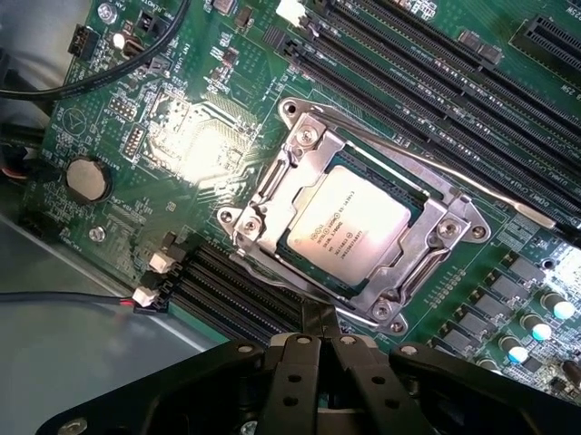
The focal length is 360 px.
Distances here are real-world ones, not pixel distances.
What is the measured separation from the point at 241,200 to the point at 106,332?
0.08m

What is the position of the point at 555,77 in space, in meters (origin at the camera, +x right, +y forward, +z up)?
(0.098, 0.130, 0.053)

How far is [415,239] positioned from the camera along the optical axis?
0.15 metres

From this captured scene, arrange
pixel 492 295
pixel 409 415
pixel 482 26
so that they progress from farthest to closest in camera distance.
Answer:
pixel 492 295 > pixel 482 26 > pixel 409 415

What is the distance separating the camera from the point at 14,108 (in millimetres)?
184

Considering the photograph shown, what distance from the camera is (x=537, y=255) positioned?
0.482 ft

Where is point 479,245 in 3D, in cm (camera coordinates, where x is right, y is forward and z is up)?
(8.0, 15.0, -1.0)

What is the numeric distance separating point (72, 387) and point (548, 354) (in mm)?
197

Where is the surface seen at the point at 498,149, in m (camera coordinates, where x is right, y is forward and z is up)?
(0.081, 0.137, 0.028)

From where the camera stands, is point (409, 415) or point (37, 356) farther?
point (37, 356)

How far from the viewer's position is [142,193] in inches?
6.67

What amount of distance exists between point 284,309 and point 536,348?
0.11 metres

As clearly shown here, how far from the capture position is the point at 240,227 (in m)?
0.16

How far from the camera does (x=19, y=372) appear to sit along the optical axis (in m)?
0.12

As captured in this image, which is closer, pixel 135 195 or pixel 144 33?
pixel 144 33

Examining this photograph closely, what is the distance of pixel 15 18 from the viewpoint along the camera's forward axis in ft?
0.56

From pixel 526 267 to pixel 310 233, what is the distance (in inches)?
3.47

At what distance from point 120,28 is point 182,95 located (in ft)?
0.13

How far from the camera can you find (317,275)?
6.39 inches

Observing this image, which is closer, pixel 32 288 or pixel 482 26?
pixel 482 26

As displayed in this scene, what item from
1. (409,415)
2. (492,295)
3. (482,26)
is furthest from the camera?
(492,295)

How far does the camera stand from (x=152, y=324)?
17.5 centimetres
